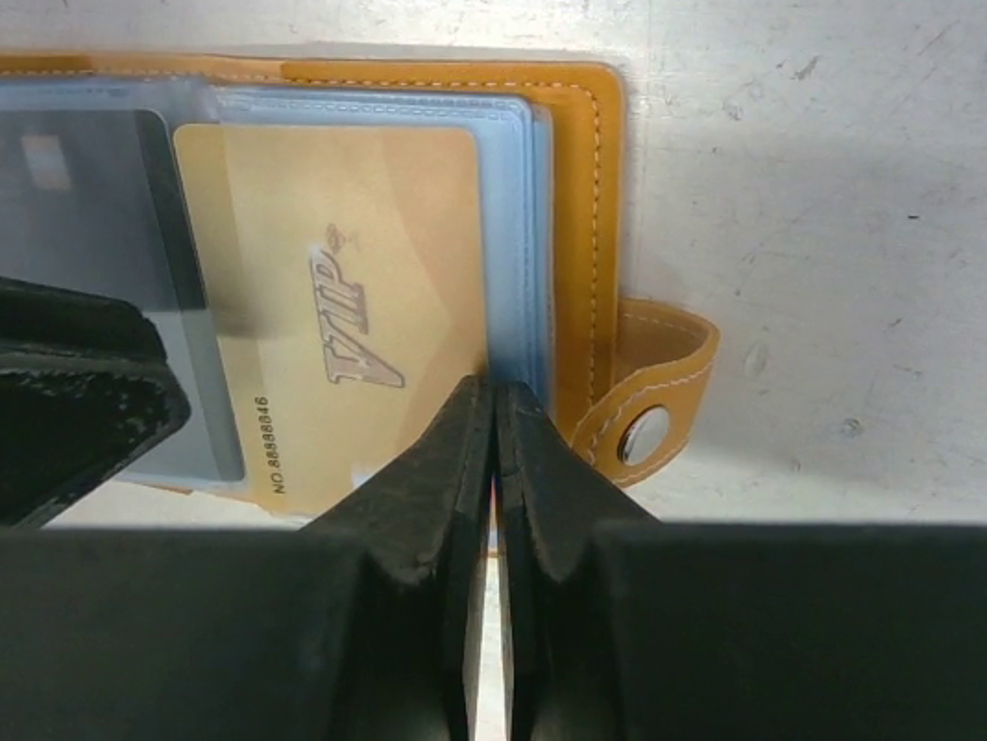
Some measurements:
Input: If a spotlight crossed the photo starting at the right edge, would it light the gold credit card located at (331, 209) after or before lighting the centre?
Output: After
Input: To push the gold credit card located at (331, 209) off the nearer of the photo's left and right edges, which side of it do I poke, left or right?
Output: Right
